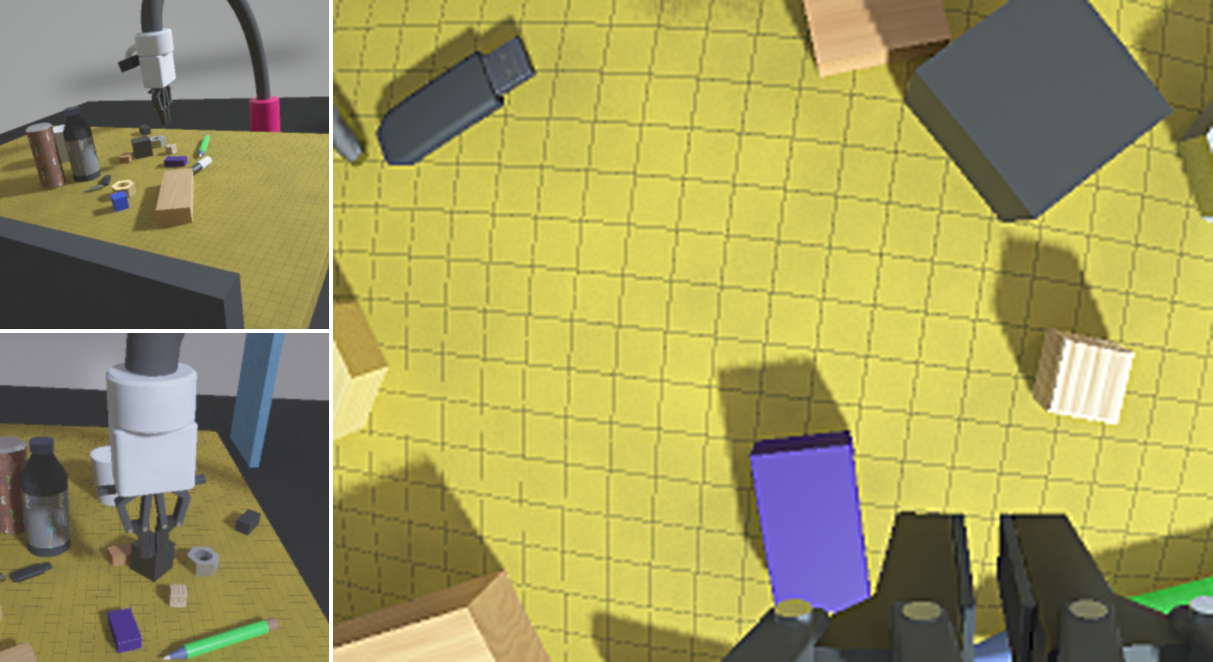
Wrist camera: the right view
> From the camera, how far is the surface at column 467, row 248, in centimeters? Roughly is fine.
22 centimeters from the camera.
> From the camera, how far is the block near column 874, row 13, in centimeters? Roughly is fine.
19 centimeters from the camera.
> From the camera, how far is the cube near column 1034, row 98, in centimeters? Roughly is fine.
16 centimeters from the camera.
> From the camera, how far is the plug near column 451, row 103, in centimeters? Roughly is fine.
21 centimeters from the camera.
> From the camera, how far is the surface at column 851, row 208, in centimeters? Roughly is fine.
21 centimeters from the camera.
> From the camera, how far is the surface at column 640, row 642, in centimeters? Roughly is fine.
23 centimeters from the camera.
